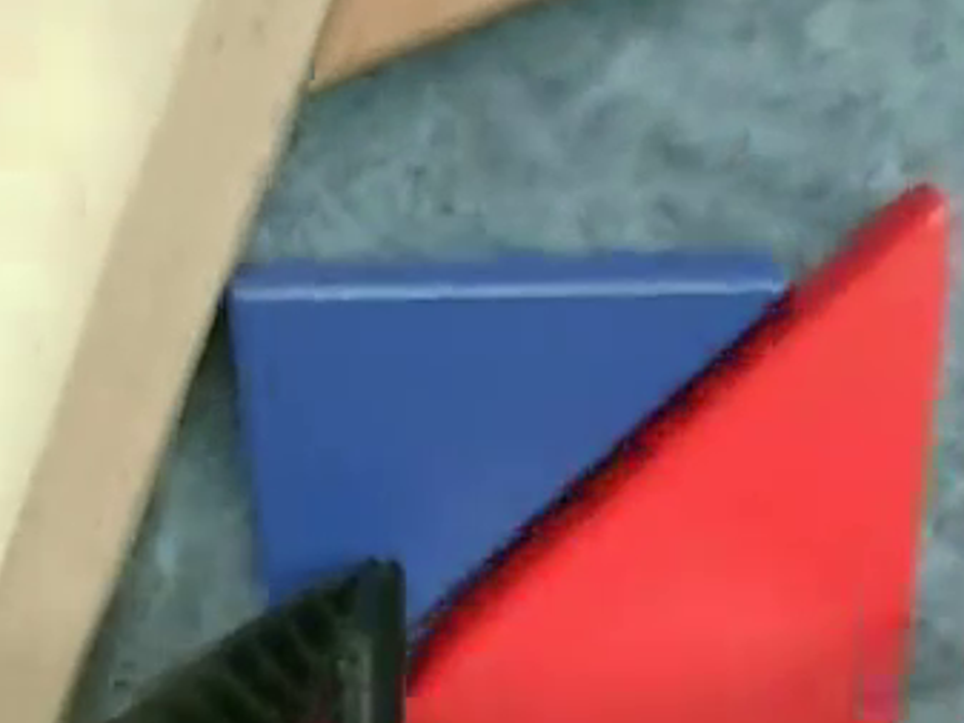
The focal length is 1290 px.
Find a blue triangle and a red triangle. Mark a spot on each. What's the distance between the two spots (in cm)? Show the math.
Blue triangle: at (424, 398), depth ≈ 11.3 cm
Red triangle: at (659, 695), depth ≈ 11.9 cm
Offset in the image plane ≈ 3.5 cm
Depth offset = 11.9 - 11.3 = 0.6 cm
Distance = √(offset in the image plane² + depth offset²) = √(3.5² + 0.6²) = 3.6 cm
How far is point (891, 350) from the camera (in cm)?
10.7
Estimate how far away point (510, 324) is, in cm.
11.0
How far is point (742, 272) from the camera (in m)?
0.110
